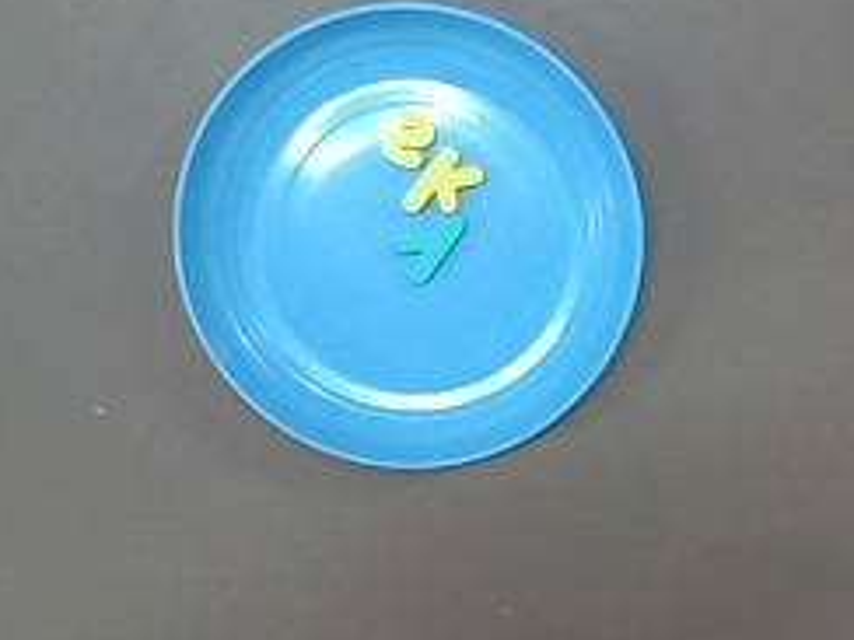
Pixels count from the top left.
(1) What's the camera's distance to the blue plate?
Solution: around 59.0 centimetres
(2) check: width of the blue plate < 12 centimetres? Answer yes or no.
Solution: no
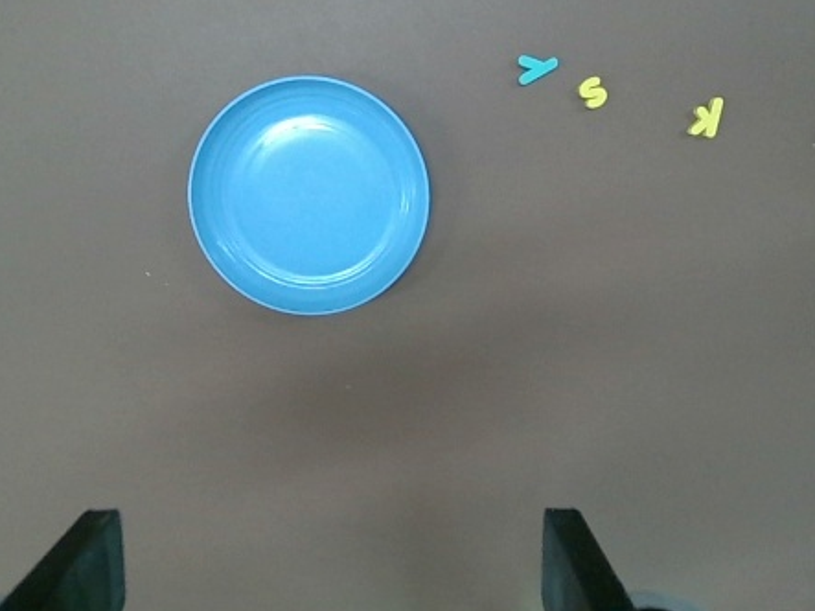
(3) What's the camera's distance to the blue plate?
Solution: around 60.1 centimetres
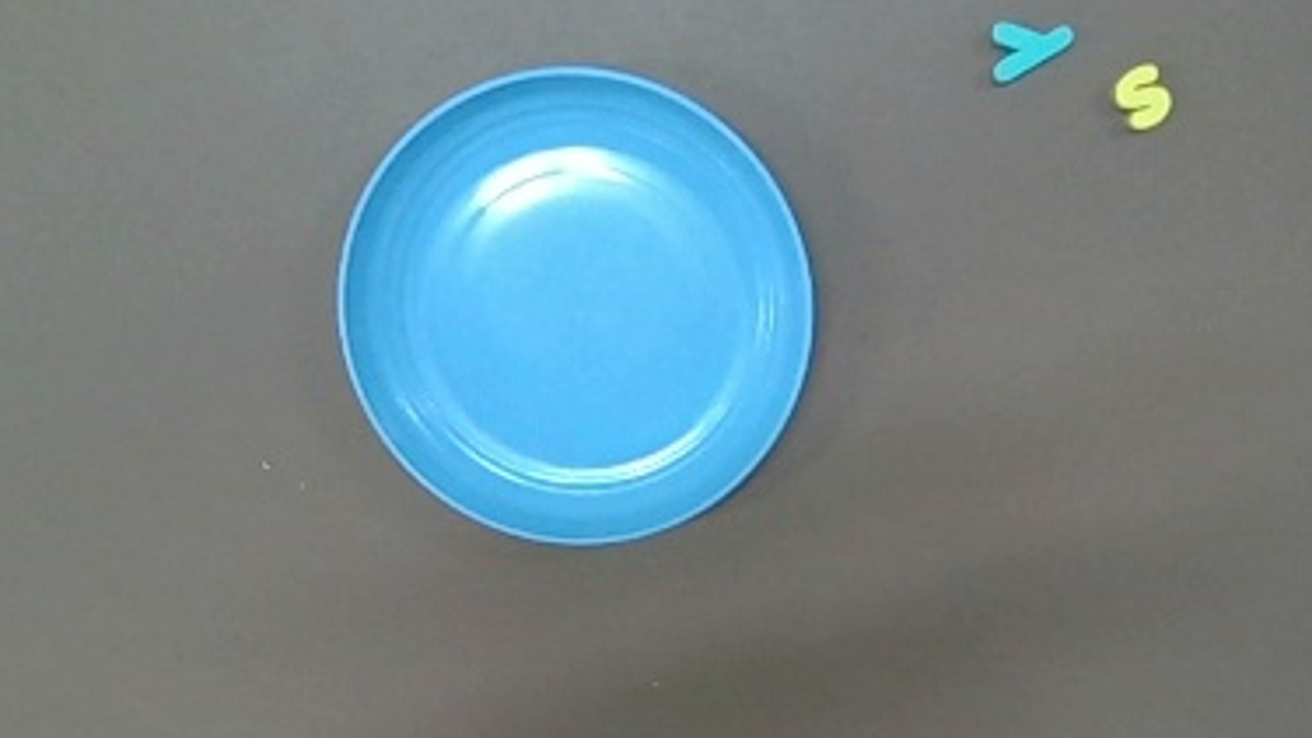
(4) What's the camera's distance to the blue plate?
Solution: around 57.9 centimetres
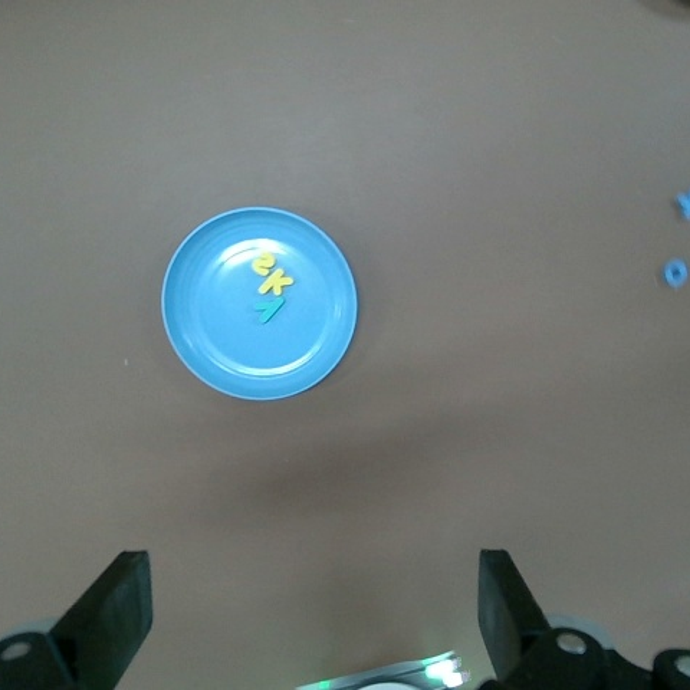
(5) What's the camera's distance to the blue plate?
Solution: around 58.5 centimetres
